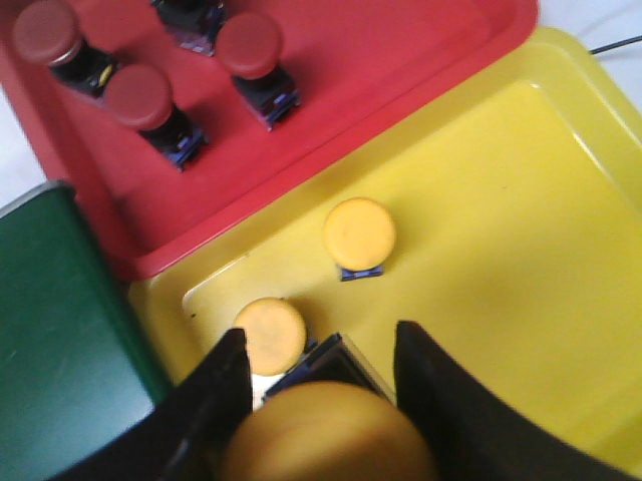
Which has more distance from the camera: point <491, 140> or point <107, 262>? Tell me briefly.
Point <491, 140>.
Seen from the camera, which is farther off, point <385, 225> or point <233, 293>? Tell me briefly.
Point <233, 293>, it's more distant.
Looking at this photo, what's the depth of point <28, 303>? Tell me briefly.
Around 26.7 cm.
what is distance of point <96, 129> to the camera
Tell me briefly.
That's 35.7 cm.
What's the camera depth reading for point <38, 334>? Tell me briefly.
I'd estimate 26.3 cm.
